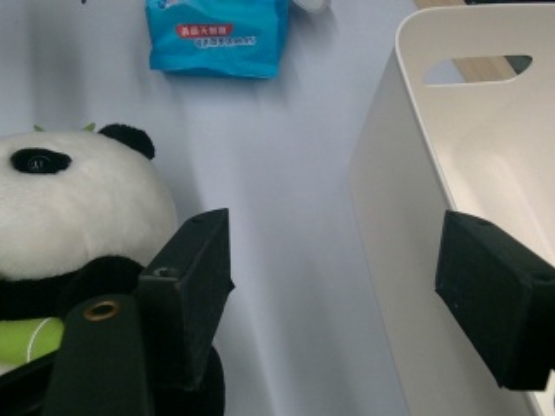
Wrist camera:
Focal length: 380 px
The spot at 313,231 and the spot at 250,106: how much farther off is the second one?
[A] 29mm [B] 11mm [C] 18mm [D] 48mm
[D]
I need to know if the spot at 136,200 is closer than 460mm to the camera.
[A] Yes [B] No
[A]
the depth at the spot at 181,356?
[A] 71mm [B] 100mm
[A]
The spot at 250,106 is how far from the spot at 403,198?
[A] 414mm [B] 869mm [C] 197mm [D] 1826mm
[C]
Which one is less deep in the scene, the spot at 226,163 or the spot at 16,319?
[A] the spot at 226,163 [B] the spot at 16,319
[B]
